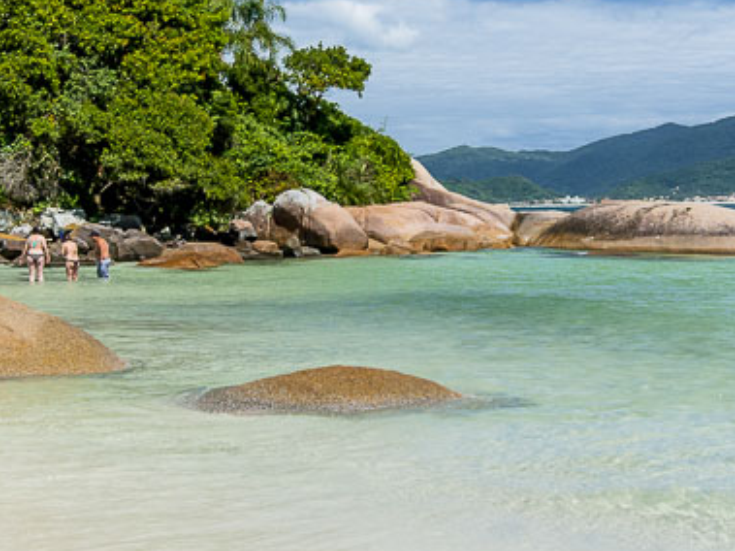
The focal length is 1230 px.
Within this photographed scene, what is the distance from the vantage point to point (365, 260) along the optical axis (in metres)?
36.5

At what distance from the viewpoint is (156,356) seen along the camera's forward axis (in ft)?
43.8

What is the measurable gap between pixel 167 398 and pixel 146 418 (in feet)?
3.23

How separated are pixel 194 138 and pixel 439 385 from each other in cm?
2925

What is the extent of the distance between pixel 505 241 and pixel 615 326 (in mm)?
30288

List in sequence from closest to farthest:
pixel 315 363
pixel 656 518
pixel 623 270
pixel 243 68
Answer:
1. pixel 656 518
2. pixel 315 363
3. pixel 623 270
4. pixel 243 68

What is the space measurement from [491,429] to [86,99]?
105 ft

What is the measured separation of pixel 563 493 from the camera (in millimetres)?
6756

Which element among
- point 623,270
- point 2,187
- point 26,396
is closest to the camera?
point 26,396

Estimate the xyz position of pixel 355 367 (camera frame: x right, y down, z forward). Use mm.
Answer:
(-89, 741, 9934)

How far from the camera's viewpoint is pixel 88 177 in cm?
4002

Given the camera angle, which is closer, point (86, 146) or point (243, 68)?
point (86, 146)

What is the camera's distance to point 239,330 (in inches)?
646

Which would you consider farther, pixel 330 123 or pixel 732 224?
pixel 330 123

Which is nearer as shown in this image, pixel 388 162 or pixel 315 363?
pixel 315 363

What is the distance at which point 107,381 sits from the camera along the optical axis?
11.2 metres

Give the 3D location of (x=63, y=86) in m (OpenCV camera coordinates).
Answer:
(-9.47, -5.90, 38.69)

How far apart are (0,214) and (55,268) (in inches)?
260

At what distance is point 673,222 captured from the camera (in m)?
39.6

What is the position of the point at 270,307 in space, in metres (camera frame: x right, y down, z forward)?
(-1.59, 0.52, 20.36)

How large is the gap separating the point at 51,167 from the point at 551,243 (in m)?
17.7

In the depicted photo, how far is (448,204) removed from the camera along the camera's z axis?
52.3 m

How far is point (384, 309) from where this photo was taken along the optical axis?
20.0 m
